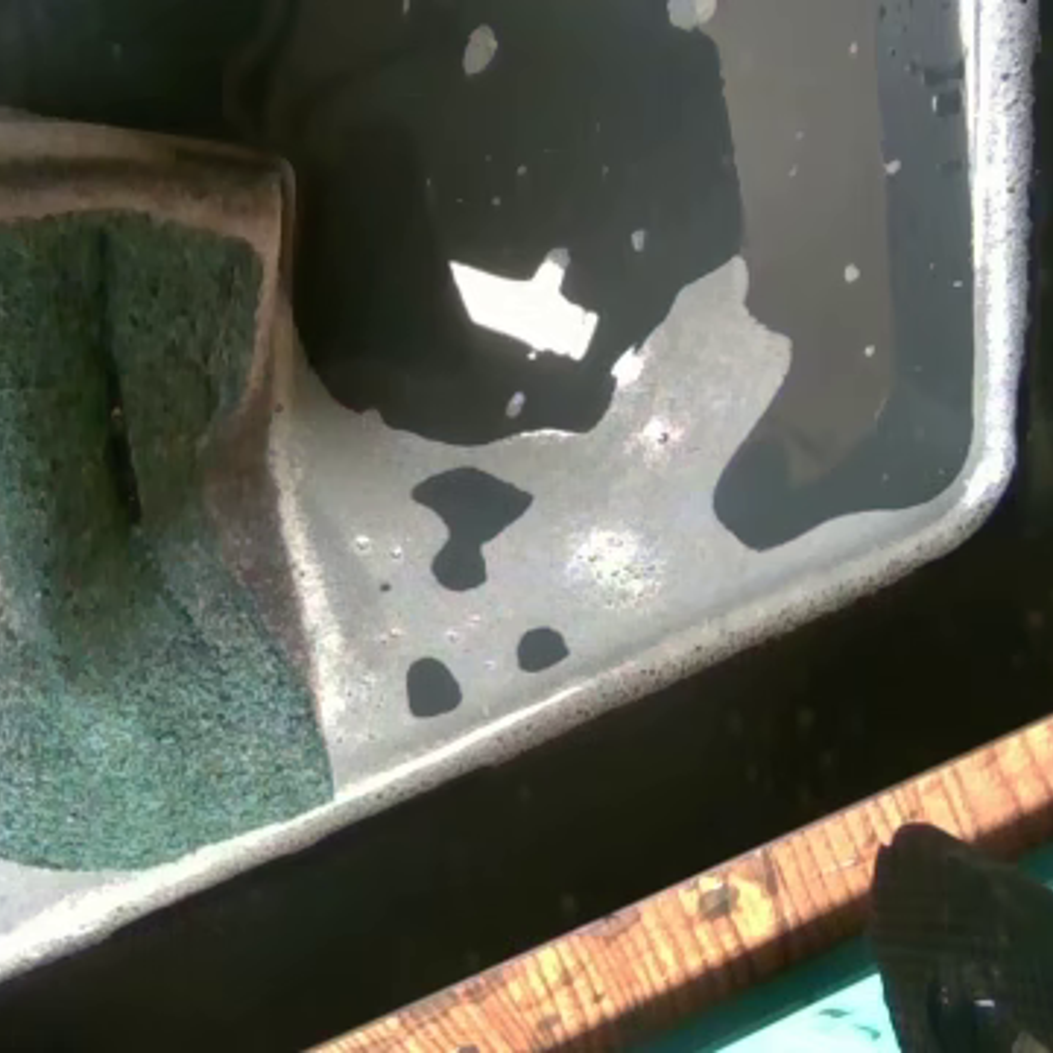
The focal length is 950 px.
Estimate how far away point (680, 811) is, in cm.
16.3
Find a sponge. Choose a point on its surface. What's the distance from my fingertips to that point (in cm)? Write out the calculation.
Where the fingertips would meet: pixel (403, 865), depth ~ 9.5 cm
Sponge: pixel (36, 291), depth ~ 9.5 cm
Forward = object depth - fingertip depth = 9.5 - 9.5 = 0.0 cm
Right of the fingertips ~ -3.7 cm
Down from the fingertips ~ -5.7 cm
Straight-line distance = sqrt(forward**2 + right**2 + down**2) = sqrt(0.0**2 + (-3.7)**2 + (-5.7)**2) = 6.8 cm
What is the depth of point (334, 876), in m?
0.17
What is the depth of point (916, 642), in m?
0.17
